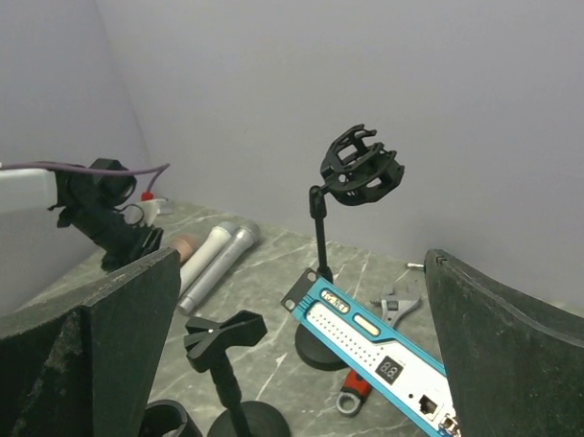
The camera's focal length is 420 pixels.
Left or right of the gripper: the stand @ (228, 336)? left
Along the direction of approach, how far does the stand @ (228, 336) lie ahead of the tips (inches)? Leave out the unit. 3.2
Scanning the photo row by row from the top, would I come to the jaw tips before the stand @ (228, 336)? yes
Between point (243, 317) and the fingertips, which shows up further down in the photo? point (243, 317)
